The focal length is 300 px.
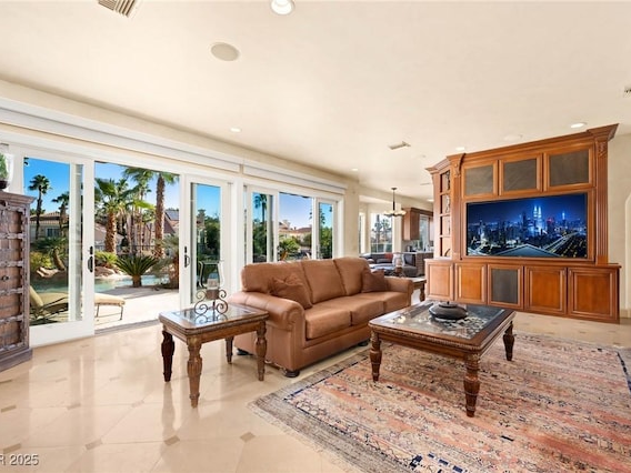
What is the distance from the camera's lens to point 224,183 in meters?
4.94

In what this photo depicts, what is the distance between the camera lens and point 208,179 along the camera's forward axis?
186 inches

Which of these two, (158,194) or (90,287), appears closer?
(90,287)

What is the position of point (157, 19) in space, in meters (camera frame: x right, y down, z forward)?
(-1.09, -1.50, 2.14)

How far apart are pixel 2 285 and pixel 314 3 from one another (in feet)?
11.6

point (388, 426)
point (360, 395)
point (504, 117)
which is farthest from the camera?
point (504, 117)

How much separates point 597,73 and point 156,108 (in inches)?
177

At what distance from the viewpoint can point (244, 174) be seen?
506cm

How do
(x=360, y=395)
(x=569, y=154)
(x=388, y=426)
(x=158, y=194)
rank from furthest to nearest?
(x=158, y=194) → (x=569, y=154) → (x=360, y=395) → (x=388, y=426)

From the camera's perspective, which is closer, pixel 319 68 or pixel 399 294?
pixel 319 68

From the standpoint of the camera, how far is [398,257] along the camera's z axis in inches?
277

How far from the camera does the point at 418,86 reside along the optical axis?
115 inches

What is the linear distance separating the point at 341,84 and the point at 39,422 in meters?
3.48

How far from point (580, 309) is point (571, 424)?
10.5ft

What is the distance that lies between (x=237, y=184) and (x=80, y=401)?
134 inches

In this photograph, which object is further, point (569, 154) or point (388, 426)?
point (569, 154)

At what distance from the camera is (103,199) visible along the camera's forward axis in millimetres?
5842

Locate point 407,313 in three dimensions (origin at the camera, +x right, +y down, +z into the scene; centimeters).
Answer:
(84, 71, 271)

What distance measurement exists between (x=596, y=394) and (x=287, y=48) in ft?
11.6

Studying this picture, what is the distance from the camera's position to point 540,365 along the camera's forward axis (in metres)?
2.62

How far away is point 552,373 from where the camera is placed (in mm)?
2464

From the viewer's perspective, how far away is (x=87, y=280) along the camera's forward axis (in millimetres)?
3671

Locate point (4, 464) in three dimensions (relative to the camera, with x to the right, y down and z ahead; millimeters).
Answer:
(-1606, 1185, 1652)
